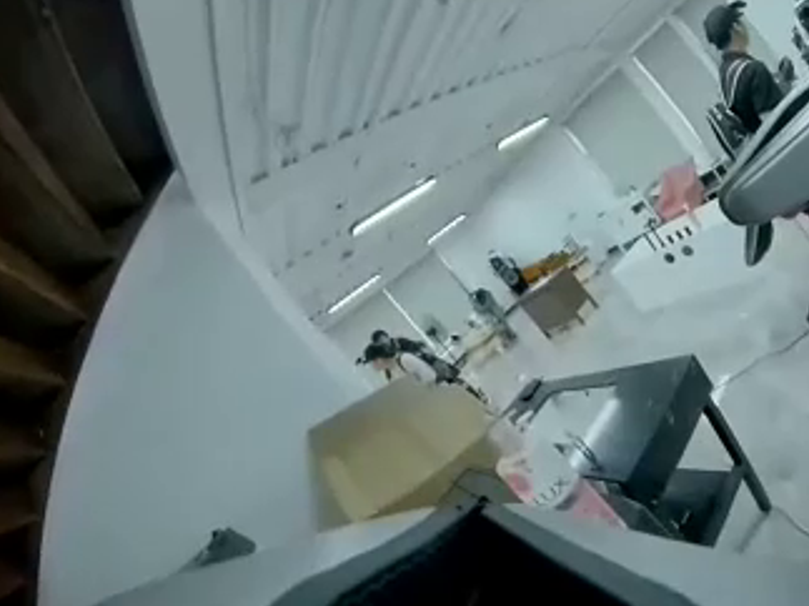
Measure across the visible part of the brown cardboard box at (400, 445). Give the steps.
True span ≈ 56.4 cm
Opposite edges: (315, 463), (489, 427)
Span in pixels = sqrt((489 - 315)^2 + (463 - 427)^2) = 178 px
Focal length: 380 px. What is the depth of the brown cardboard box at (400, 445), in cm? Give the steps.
Distance = focal length * true span / span in pixels = 380 * 56.4 / 178 = 120.4 cm
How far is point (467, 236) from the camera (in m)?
6.570
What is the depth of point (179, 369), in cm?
133.5
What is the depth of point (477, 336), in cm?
670.4
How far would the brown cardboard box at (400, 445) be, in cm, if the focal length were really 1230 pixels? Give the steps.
Distance = focal length * true span / span in pixels = 1230 * 56.4 / 178 = 389.7 cm
